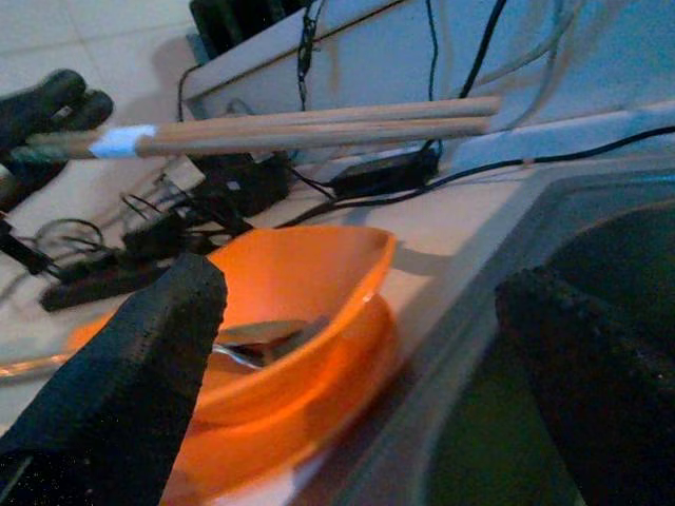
Query: Depth of the spot at pixel (569,409) minus depth of the spot at pixel (46,482) (inches)? Just the number.
Result: 1.0
Query: Depth of the spot at pixel (537,154) minus depth of the spot at pixel (465,279) (inches)? Just the number.
Result: 5.3
Query: Depth of the spot at pixel (443,173) minus depth of the spot at pixel (668,185) (inches)? Just the number.
Result: 7.2
Query: Let me know the depth of the spot at pixel (581,138). Measure in inches. Just the number.
Result: 15.7
Query: Give the 3D distance separating the spot at pixel (581,138) and the spot at pixel (569,409). Measure in inches. Just the number.
Result: 15.7
Query: Judging from the image, how far is the spot at pixel (537,154) from the spot at pixel (668,185) (inches)? Just the number.
Result: 5.3
